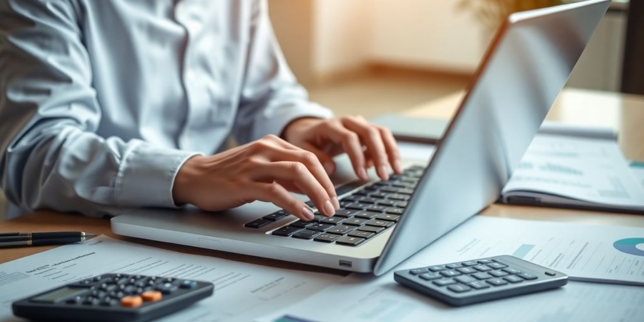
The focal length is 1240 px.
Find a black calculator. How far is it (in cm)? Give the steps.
Pixel: (481, 279)
Opposite edges: (396, 280), (567, 277)
Span in the image = √((567 - 396)² + (280 - 277)²) = 171 px
True span ≈ 15.9 cm
Distance = focal length · true span / span in the image = 1240 · 15.9 / 171 = 115.3 cm
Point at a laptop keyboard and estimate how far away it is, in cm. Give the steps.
Pixel: (353, 212)
Opposite edges: (246, 226), (412, 192)
Span in the image = √((412 - 246)² + (226 - 192)²) = 169 px
True span ≈ 17.9 cm
Distance = focal length · true span / span in the image = 1240 · 17.9 / 169 = 131.3 cm
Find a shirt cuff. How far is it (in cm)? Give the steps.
Pixel: (149, 176)
Opposite edges: (116, 203), (180, 150)
Span in the image = √((180 - 116)² + (203 - 150)²) = 83 px
True span ≈ 9.1 cm
Distance = focal length · true span / span in the image = 1240 · 9.1 / 83 = 136.0 cm
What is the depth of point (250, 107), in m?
1.887
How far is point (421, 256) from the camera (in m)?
1.233
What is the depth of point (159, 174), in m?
1.353
